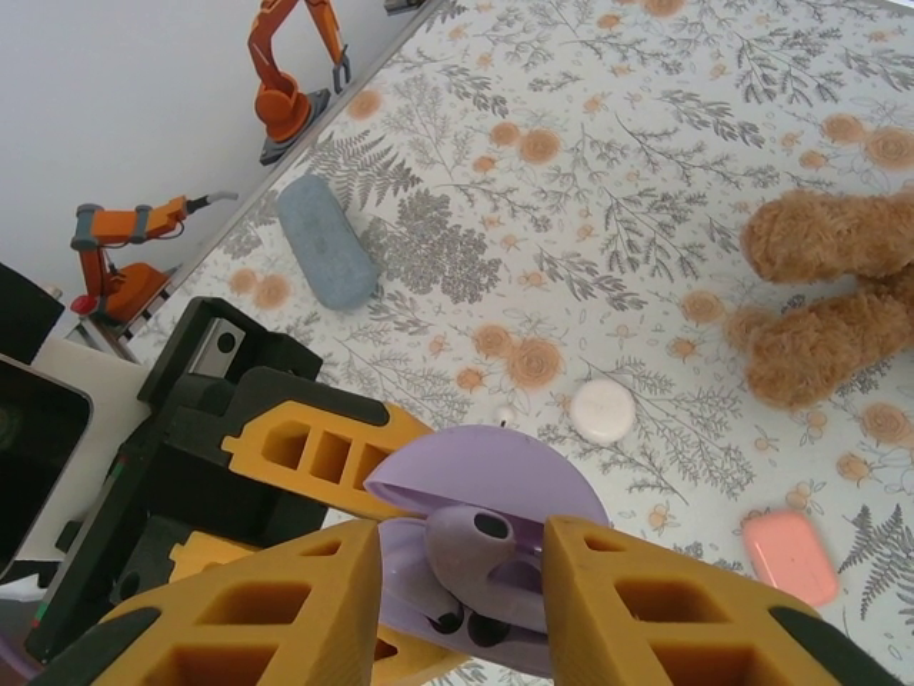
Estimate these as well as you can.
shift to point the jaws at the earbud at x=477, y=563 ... right: 3 mm, then down: 4 mm
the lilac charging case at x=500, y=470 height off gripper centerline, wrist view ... up: 9 mm
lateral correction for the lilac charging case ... right: 7 mm
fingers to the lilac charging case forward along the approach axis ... 9 mm
